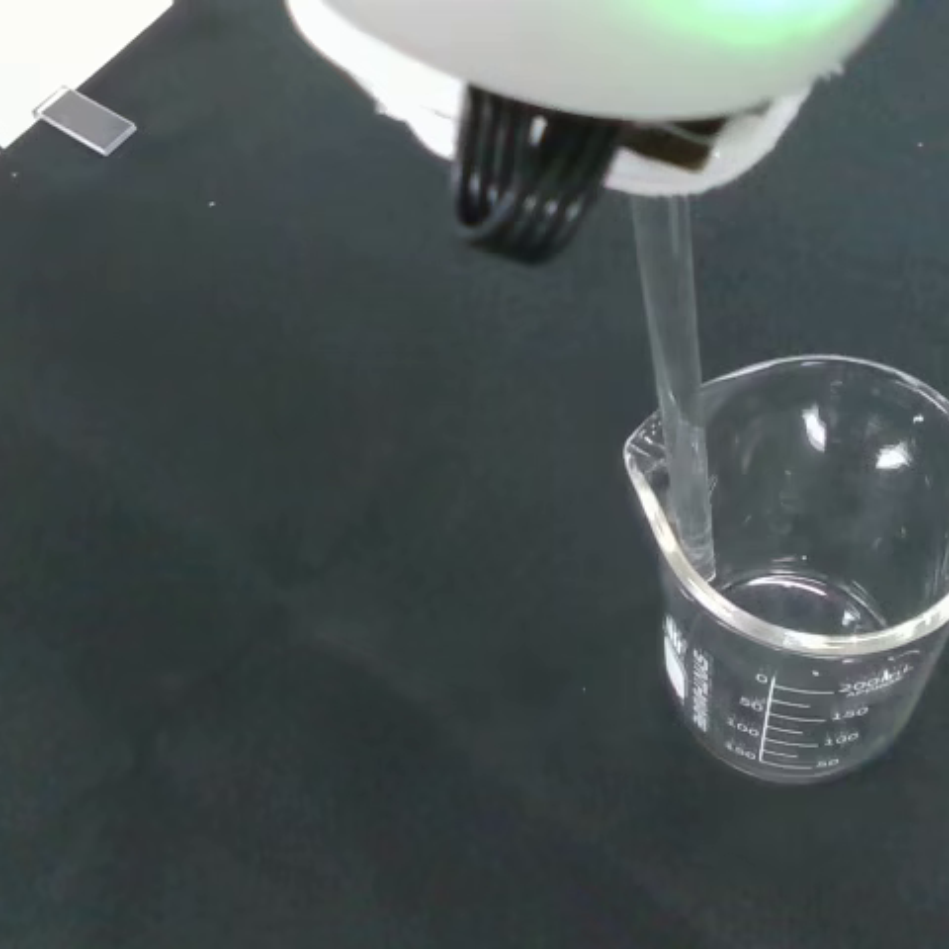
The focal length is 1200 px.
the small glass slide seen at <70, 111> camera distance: 19.5 inches
